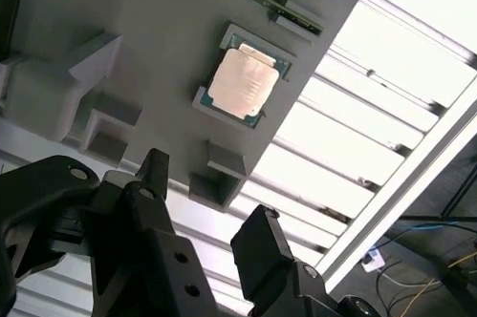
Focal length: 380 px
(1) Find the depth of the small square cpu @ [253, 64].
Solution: Roughly 27.2 cm.
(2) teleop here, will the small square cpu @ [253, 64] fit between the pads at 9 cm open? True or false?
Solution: True.
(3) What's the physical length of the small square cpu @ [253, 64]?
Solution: Roughly 6.4 cm.
